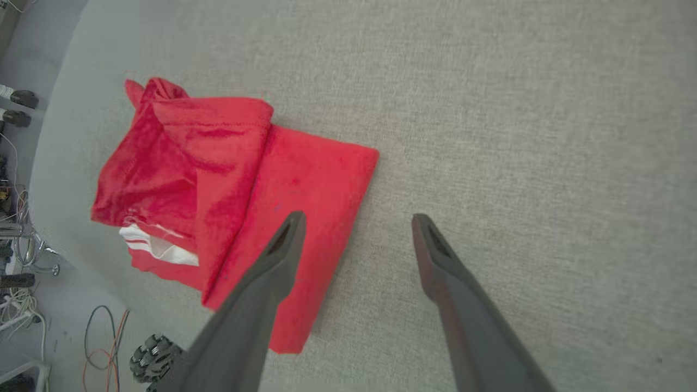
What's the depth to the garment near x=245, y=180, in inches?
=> around 7.1in
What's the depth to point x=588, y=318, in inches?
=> around 5.1in
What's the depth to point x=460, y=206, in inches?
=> around 6.1in
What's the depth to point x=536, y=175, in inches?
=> around 5.6in
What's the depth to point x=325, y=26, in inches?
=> around 8.2in
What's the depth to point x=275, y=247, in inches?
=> around 3.5in
